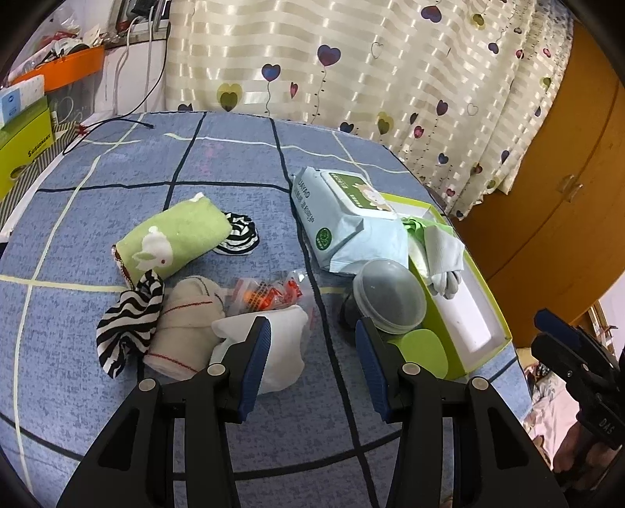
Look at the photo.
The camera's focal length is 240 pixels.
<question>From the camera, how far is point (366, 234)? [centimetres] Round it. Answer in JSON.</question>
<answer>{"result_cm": 22}</answer>
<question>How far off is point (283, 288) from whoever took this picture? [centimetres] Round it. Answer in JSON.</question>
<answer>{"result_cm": 19}</answer>
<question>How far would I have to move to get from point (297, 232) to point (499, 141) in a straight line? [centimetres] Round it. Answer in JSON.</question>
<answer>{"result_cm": 96}</answer>
